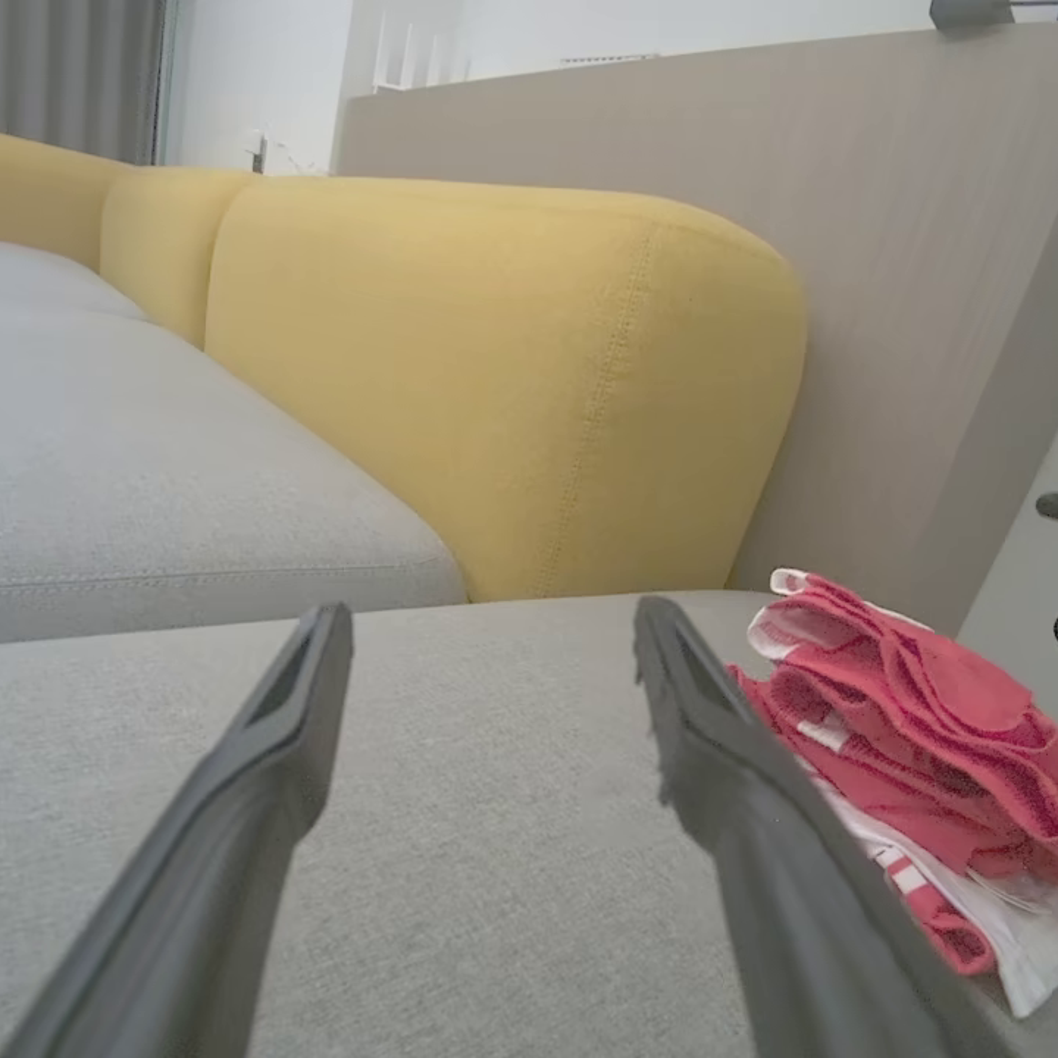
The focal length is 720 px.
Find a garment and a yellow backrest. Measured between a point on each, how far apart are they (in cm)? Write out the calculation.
Garment: at (929, 736), depth ≈ 26.4 cm
Yellow backrest: at (529, 340), depth ≈ 64.7 cm
Difference in the image plane ≈ 29.3 cm
Depth difference = 64.7 - 26.4 = 38.3 cm
Distance = sqrt(difference in the image plane^2 + depth difference^2) = sqrt(29.3^2 + 38.3^2) = 48.2 cm
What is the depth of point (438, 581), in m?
0.65
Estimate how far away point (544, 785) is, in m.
0.29
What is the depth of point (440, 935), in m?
0.21
